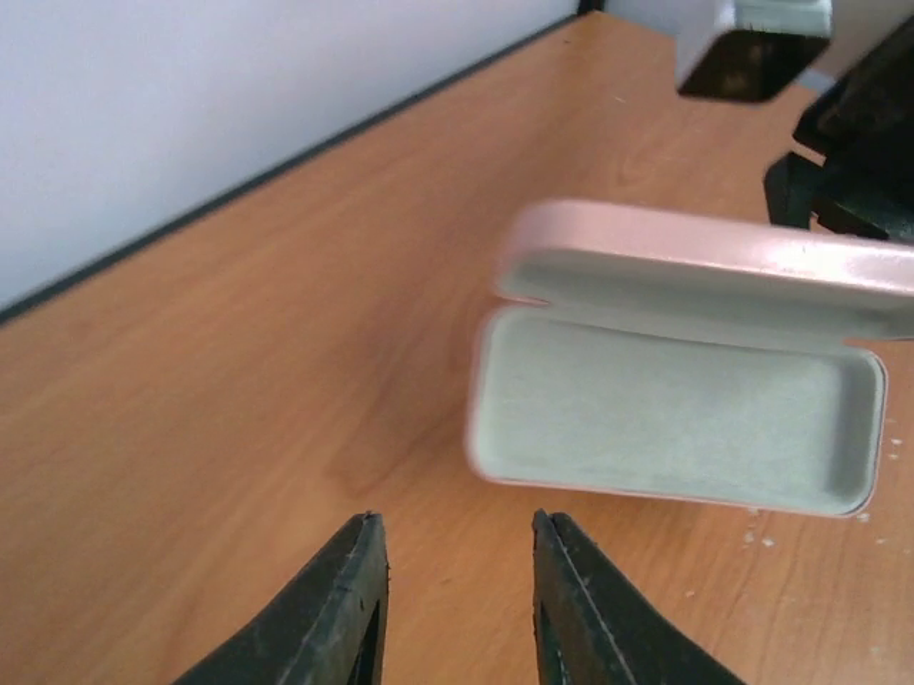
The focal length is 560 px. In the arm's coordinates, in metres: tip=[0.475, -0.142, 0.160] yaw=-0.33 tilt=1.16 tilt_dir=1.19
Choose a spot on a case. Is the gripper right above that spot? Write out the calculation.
Case: pixel (667, 357)
Spot straight below the gripper: below the picture
Offset right in the picture ~ 0.093 m
Offset up in the picture ~ 0.109 m
Picture right, in the arm's axes = (cos(yaw), sin(yaw)) = (cos(-0.33), sin(-0.33)) = (0.946, -0.324)
Picture up, in the arm's axes = (-sin(yaw), cos(yaw)) = (0.324, 0.946)
Move = offset right * picture right + offset up * picture up = 0.093 * (0.946, -0.324) + 0.109 * (0.324, 0.946) = (0.123, 0.073) m
Goal = tip + move = (0.475, -0.142) + (0.123, 0.073) = (0.598, -0.069) m
Distance to move = sqrt(0.123**2 + 0.073**2) = 0.143 m
Lined up (within 0.02 m)? 0.143 >= 0.02, so no
